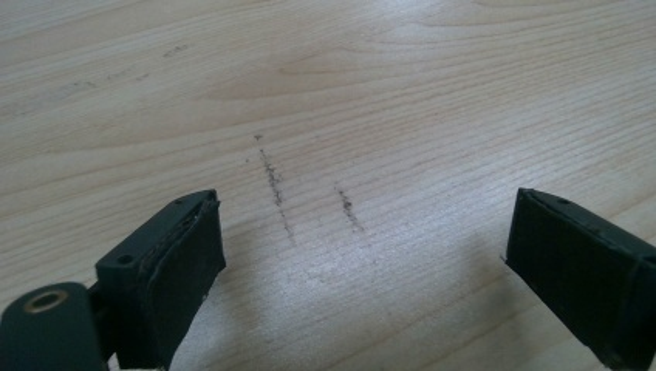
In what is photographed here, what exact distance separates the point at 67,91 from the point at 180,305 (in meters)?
0.117

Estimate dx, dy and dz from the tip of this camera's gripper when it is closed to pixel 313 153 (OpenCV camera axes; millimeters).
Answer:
(-15, -19, 8)

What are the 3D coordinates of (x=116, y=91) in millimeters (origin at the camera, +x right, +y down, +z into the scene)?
(-85, -38, 135)

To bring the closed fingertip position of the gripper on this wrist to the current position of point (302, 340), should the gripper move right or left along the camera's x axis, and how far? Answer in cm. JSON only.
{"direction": "left", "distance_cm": 1.7}

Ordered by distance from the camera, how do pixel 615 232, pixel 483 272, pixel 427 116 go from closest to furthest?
1. pixel 615 232
2. pixel 483 272
3. pixel 427 116

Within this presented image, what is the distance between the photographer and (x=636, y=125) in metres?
0.122

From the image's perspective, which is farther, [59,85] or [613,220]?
[59,85]

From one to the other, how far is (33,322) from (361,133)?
10.1cm

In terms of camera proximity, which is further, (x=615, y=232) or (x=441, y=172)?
(x=441, y=172)

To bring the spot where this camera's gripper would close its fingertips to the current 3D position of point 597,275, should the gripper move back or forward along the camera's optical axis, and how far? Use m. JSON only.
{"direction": "back", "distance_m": 0.048}

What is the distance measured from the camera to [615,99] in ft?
0.416

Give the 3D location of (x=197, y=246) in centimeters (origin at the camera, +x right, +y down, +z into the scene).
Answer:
(-3.0, 1.4, 7.7)

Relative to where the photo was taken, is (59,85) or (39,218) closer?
(39,218)

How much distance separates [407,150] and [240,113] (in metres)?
0.065

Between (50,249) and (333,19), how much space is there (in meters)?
0.138

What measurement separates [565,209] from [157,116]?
13.5 centimetres

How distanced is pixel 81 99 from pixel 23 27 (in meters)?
0.055

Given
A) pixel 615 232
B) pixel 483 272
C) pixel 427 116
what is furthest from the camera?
pixel 427 116

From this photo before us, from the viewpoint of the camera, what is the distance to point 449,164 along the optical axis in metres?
0.118

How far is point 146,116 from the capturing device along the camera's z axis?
130 mm

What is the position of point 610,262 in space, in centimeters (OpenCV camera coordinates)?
(5.4, 1.4, 6.3)

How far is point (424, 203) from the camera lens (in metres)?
0.113

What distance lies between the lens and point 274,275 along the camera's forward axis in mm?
105

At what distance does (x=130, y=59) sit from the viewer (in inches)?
5.56

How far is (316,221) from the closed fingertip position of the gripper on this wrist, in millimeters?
14

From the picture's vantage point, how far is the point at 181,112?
130 millimetres

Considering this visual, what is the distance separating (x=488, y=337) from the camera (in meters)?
0.096
